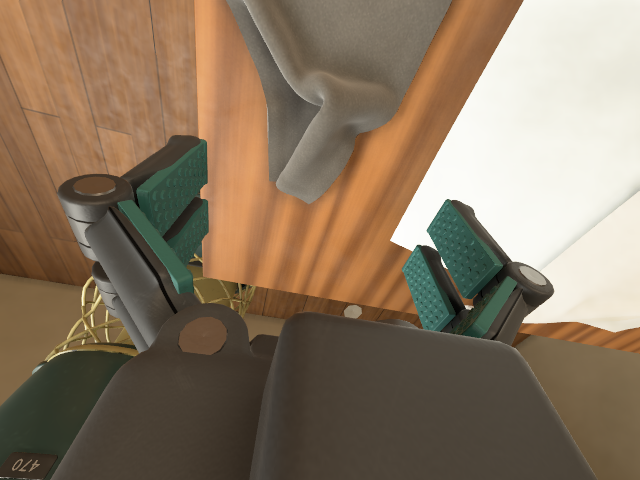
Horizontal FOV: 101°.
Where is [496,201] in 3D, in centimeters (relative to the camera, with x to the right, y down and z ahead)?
(16.3, -3.6, 24.3)

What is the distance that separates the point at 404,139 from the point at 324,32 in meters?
0.120

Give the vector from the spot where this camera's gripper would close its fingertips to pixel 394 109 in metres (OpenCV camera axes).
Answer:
(0.068, -0.108, 0.107)

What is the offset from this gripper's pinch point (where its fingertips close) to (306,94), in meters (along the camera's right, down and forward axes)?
(-0.012, -0.105, 0.077)

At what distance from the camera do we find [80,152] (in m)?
1.022

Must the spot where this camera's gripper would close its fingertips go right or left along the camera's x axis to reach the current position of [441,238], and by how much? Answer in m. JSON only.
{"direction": "right", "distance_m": 0.058}

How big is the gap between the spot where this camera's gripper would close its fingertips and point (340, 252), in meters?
0.237

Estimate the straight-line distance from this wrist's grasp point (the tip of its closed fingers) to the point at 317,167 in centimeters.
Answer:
14.4

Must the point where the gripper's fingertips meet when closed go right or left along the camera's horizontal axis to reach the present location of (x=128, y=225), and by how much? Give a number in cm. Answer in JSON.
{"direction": "left", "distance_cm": 4.8}

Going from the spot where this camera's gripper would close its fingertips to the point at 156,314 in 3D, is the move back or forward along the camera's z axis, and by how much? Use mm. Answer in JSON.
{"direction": "back", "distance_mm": 81}

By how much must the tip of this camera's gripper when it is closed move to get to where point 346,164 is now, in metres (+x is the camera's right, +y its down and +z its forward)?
(0.028, -0.070, 0.153)

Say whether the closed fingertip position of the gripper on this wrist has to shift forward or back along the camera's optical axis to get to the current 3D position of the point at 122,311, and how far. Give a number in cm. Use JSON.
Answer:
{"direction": "back", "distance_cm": 5.1}

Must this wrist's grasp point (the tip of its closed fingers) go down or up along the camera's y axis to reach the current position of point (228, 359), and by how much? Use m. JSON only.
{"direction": "down", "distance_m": 0.033}

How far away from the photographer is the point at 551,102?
19.2cm

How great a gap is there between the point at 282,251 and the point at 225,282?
756mm

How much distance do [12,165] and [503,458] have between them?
1.658m

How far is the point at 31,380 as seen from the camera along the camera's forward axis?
18.99 inches

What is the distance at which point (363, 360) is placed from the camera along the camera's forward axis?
0.027m

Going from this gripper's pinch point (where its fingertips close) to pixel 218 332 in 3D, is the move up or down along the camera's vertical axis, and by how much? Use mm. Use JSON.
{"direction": "down", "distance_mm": 30}

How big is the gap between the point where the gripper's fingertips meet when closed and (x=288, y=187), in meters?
0.157
